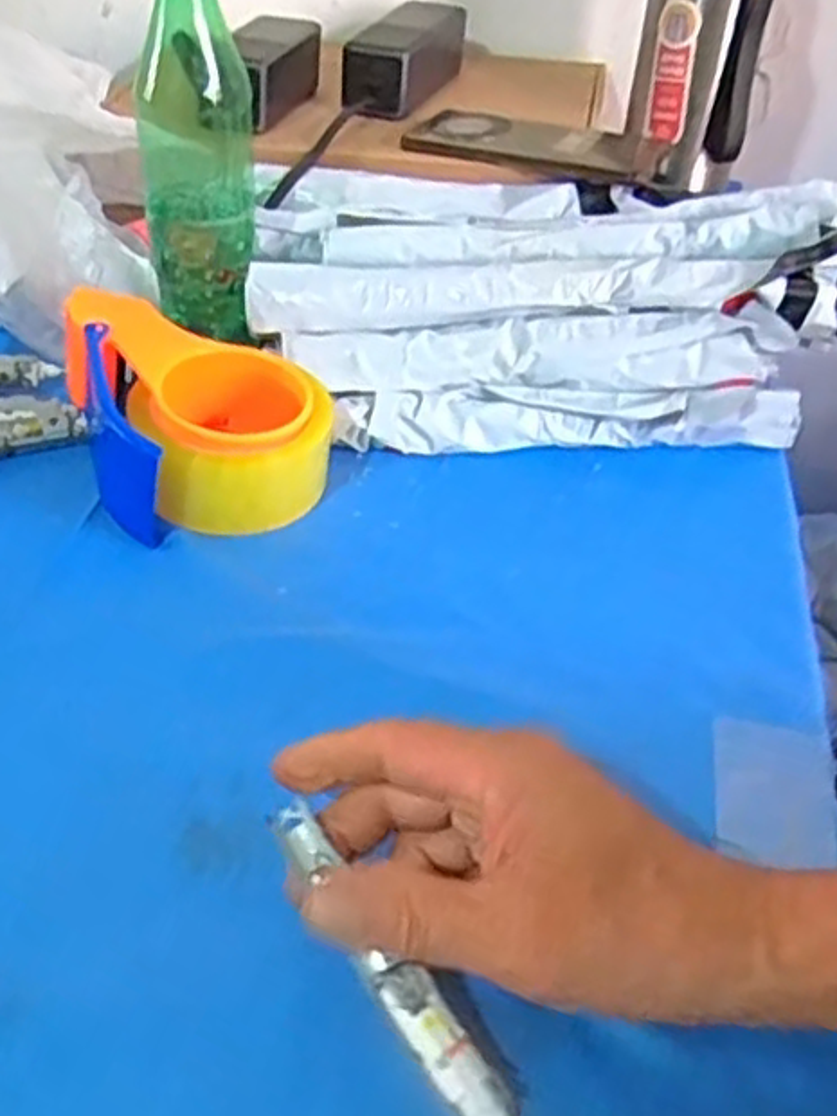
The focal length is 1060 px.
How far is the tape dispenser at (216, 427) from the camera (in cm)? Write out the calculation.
Edge pixels: (64, 368), (328, 477)
True size ~ 15.0 cm
Apparent size = sqrt((328 - 64)**2 + (477 - 368)**2) = 286 px
Distance = focal length * true size / apparent size = 1060 * 15.0 / 286 = 55.6 cm
